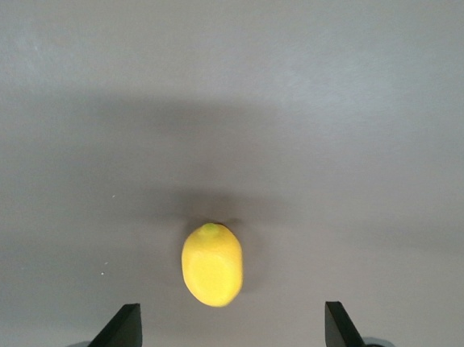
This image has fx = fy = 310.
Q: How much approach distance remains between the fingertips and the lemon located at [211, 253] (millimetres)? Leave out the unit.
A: 128
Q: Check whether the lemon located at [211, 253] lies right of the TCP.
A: No
